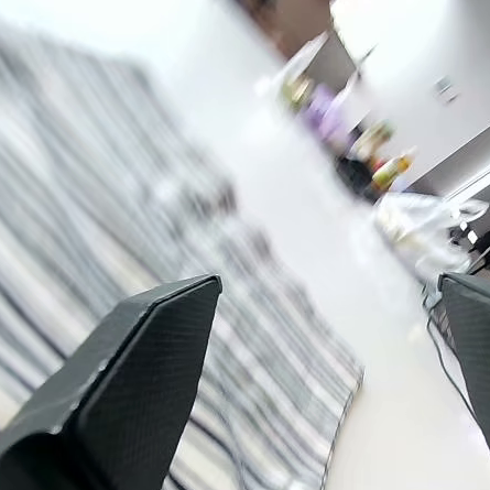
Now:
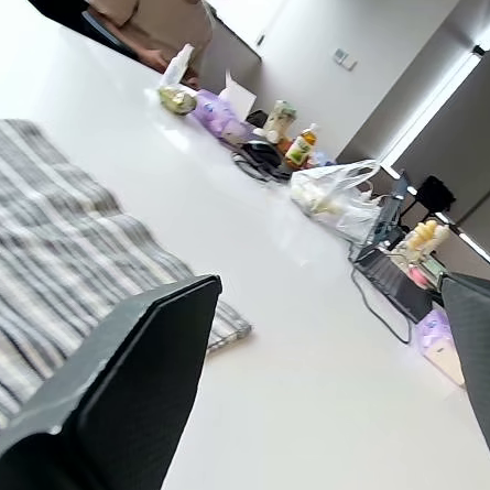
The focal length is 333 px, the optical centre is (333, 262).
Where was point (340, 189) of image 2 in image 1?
[431, 227]
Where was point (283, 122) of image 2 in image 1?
[375, 142]
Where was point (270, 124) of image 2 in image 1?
[362, 141]
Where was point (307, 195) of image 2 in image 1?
[394, 223]
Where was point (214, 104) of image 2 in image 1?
[326, 109]
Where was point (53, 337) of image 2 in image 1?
hidden
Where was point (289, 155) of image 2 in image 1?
[375, 177]
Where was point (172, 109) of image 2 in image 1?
[286, 106]
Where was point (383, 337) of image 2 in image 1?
[455, 414]
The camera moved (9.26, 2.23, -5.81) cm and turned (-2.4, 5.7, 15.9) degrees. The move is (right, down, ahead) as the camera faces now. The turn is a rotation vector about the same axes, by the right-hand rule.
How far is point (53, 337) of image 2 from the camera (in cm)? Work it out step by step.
Match in image 1: hidden, so can't triangulate
Depth by eye ≈ 20.5 cm
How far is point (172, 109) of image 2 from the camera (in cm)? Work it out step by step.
Match in image 1: (286, 106)
Lens distortion: small
With the camera's turn undone = (286, 106) rotated by (2.4, -5.7, -15.9) degrees = (205, 109)
Shift in x = 205 − 172 = 33 px
Pixels from centre = 205 − 333 = -128 px
Depth = (focal length × move right − pixels from centre × move ahead) ÷ shift = (333 × 9.26 − (-128) × (-5.81)) ÷ 33 = (3083.58 − 743.68) ÷ 33 = 2339.9 ÷ 33 = 70.9 cm
